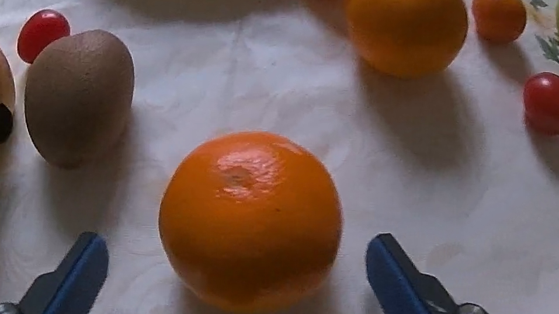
Input: Please say whether the orange located at (249, 208) is narrow enough for gripper fingers that open to 1.4 inches.
Output: No.
Input: The orange located at (249, 208) is where the red tomato located at (44, 27) has to end up. Which way does it move, left or right?
Output: Right.
Input: So to get the orange located at (249, 208) to the red tomato located at (44, 27), are we moving it closer to the camera or farther from the camera?
Output: Farther.
